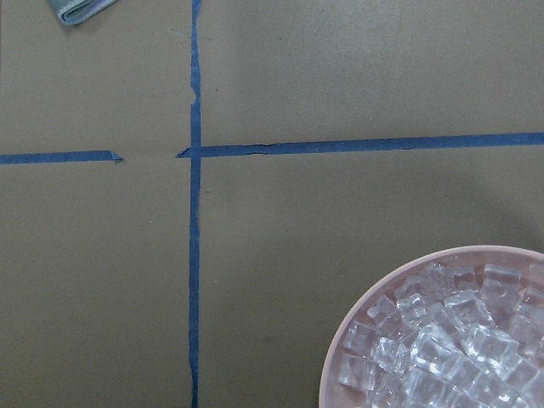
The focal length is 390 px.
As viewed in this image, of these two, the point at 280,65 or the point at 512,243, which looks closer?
the point at 512,243

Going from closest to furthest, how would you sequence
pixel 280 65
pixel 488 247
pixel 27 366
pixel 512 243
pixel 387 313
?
pixel 488 247 → pixel 387 313 → pixel 512 243 → pixel 280 65 → pixel 27 366

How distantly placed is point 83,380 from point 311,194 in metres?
0.28

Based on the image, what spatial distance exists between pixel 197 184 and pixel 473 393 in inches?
10.77

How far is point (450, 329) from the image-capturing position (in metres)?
0.28

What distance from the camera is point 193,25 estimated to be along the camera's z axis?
376 mm

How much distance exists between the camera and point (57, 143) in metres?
0.40

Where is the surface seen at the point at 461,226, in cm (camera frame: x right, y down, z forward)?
(15.8, 2.0, 33.0)

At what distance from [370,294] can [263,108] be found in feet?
0.65

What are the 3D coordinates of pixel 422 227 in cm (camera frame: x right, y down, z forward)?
(12.7, 2.1, 33.5)

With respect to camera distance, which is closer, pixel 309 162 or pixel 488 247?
pixel 488 247

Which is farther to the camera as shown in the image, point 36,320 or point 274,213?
point 36,320

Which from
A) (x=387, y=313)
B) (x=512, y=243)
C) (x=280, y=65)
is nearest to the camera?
(x=387, y=313)

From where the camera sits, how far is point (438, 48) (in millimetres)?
339

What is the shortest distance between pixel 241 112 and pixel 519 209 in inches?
9.93

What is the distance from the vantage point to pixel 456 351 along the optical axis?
271 mm

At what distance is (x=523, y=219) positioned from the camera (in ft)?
1.06

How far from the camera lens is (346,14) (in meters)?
0.35

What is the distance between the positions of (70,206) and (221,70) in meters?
0.20

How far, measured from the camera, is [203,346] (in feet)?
1.19

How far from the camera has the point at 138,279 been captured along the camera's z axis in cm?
37.5

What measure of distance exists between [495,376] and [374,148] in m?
0.19

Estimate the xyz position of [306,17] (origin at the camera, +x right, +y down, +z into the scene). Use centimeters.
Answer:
(3.0, -16.9, 35.9)
